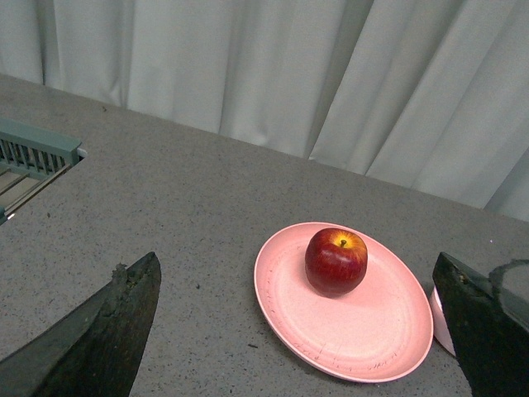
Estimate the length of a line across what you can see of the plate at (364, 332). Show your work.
True size ≈ 22.1 cm
Edges: (261, 248), (425, 357)
Size in the image = √((425 - 261)² + (357 - 248)²) = 197 px
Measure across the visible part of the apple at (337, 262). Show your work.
True size ≈ 7.2 cm
Edges: (305, 262), (367, 262)
Size in the image = 367 - 305 = 62 px
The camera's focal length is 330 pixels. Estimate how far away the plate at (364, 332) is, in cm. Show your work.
Distance = focal length · true size / size in the image = 330 · 22.1 / 197 = 37.0 cm
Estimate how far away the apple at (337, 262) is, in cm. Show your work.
Distance = focal length · true size / size in the image = 330 · 7.2 / 62 = 38.3 cm
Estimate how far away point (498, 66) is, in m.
0.550
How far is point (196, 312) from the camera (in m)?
0.368
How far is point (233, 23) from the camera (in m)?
0.585
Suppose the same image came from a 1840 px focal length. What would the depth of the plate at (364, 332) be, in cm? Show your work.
Distance = focal length · true size / size in the image = 1840 · 22.1 / 197 = 206.4 cm
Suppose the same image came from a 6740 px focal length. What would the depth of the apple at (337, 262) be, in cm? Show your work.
Distance = focal length · true size / size in the image = 6740 · 7.2 / 62 = 782.7 cm
